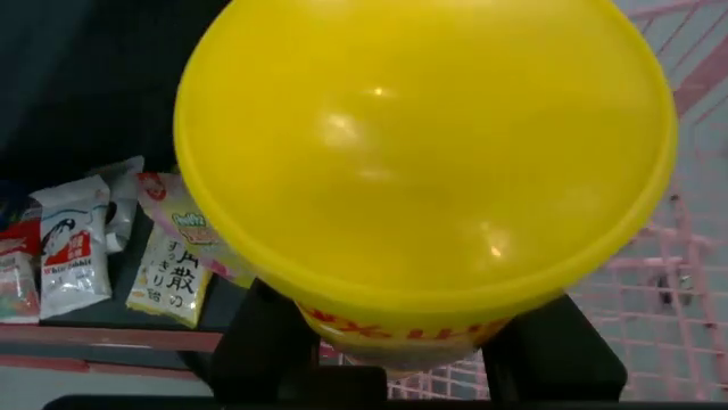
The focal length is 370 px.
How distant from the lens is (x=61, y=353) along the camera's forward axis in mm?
1069

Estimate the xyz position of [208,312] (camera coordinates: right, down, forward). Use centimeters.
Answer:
(-21.2, 15.0, 52.3)

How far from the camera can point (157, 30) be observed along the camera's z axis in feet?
1.42

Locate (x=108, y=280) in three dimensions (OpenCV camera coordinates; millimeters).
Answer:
(-396, 119, 589)

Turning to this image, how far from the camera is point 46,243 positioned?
2.014 ft

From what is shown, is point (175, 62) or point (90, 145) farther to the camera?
point (90, 145)

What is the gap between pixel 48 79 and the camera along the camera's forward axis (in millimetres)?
519

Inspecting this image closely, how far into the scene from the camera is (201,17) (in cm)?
41.6

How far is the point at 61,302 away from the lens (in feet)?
1.94

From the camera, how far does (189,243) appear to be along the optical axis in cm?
44.2

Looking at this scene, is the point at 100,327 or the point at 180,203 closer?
the point at 180,203

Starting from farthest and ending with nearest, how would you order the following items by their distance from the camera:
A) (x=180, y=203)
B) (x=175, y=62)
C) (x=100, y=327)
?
(x=100, y=327), (x=175, y=62), (x=180, y=203)

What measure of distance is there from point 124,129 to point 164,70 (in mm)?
181

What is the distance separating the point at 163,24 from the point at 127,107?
0.619 ft

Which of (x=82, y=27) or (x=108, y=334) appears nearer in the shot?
(x=82, y=27)

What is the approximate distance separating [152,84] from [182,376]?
0.78 meters

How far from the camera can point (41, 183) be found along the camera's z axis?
74.9cm

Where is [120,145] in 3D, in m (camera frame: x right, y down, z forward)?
(-0.414, -0.103, 0.644)

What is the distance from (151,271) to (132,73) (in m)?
0.28

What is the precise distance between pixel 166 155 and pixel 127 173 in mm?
74

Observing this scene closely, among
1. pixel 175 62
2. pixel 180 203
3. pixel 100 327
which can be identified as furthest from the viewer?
pixel 100 327

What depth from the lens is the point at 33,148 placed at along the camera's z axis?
0.68 meters
